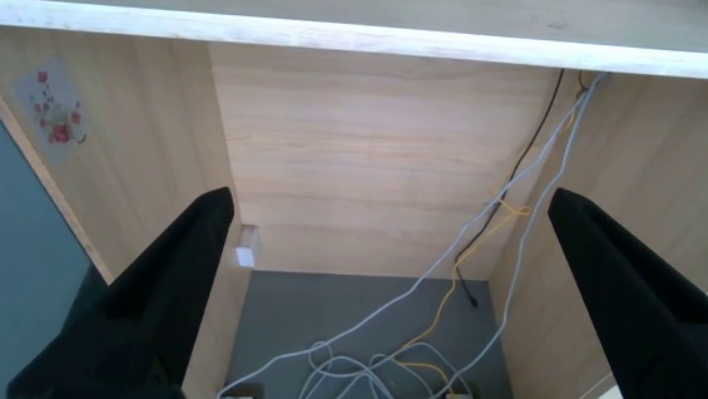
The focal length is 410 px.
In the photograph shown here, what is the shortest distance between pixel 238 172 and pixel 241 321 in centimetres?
39.4

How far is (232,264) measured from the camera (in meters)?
0.930

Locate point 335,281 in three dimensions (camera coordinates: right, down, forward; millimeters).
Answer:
(-46, 224, 1107)

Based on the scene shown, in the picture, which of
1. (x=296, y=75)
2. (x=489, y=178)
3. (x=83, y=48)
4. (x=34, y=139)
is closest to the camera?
(x=34, y=139)

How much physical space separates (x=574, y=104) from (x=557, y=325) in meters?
0.415

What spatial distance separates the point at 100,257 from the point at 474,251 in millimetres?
833

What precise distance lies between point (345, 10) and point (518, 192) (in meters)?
0.750

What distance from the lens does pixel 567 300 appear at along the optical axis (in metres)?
0.754

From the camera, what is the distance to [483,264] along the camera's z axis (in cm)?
107.6

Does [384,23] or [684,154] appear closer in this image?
[384,23]

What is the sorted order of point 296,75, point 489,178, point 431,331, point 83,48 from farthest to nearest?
point 431,331 > point 489,178 > point 296,75 > point 83,48

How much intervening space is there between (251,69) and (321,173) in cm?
25.5

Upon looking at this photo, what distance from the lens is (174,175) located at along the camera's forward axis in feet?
1.980

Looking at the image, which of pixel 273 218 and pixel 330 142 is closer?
pixel 330 142

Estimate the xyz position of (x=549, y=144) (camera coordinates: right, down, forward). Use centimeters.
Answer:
(38.9, -10.6, 81.8)

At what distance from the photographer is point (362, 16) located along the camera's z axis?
0.872 ft

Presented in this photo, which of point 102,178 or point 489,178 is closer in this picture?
point 102,178

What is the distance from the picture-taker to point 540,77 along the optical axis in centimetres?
74.9

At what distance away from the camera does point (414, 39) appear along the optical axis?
262mm

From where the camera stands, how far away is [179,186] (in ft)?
2.052

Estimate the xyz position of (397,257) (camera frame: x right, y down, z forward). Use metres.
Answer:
(0.118, 0.156, 1.073)

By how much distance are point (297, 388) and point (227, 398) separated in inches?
6.06

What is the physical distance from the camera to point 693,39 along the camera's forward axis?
27.7 cm
